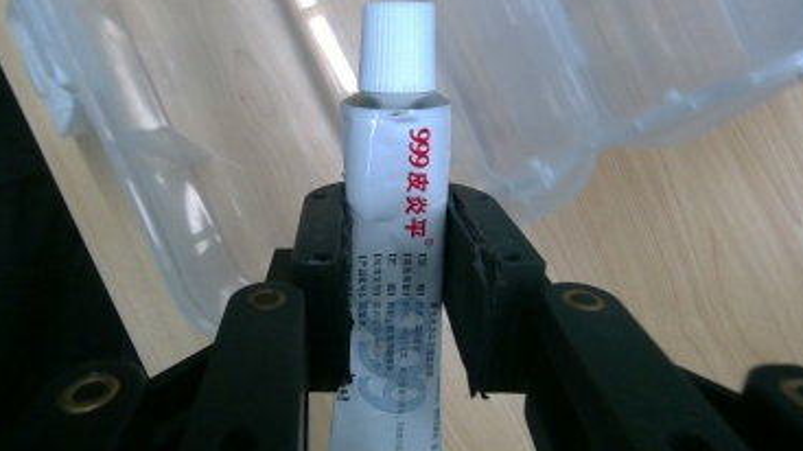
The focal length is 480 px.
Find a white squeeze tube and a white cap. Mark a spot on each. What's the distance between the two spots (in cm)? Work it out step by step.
White squeeze tube: pixel (397, 112), depth ≈ 9.0 cm
White cap: pixel (397, 27), depth ≈ 9.1 cm
Gap across the image ≈ 1.7 cm
Depth gap = 9.1 − 9.0 = 0.1 cm
Straight-line distance = √(gap across the image² + depth gap²) = √(1.7² + 0.1²) = 1.7 cm
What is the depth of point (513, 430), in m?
0.294
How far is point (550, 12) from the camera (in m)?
0.309
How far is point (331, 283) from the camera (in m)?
0.077
